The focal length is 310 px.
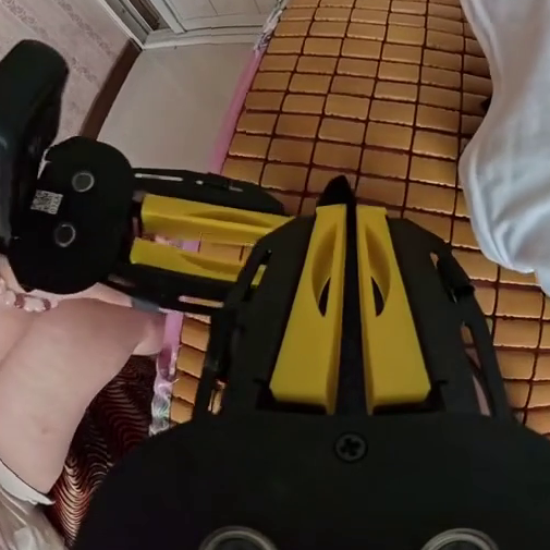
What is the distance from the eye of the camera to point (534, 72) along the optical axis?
3.56 inches

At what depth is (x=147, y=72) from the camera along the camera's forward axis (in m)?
1.105

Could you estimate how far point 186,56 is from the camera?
1038mm

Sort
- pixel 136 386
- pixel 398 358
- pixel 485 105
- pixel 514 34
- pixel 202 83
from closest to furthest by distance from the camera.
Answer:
pixel 398 358 < pixel 514 34 < pixel 485 105 < pixel 136 386 < pixel 202 83

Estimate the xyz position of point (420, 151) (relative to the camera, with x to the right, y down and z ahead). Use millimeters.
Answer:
(118, -99, 216)

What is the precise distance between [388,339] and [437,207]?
0.188m

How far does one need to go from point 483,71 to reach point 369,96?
0.117 meters

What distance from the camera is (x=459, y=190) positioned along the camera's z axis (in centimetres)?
20.9

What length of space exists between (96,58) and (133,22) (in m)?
0.226

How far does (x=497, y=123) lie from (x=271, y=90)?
0.217 m

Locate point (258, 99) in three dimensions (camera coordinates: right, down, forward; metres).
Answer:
(-0.023, -0.168, 0.269)

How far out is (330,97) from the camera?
0.243 m

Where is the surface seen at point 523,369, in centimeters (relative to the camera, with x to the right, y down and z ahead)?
(19.0, 8.9, 19.0)

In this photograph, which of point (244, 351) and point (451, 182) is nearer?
point (244, 351)

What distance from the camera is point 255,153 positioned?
10.43 inches

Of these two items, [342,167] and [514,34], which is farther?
[342,167]

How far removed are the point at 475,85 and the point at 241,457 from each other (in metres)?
0.308

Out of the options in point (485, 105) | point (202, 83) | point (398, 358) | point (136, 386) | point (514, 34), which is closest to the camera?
point (398, 358)

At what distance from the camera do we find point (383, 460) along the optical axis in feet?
0.155

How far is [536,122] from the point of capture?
9.9 cm

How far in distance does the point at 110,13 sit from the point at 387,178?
1429mm

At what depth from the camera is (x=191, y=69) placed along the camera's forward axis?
3.366 ft

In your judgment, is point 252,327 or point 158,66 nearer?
point 252,327
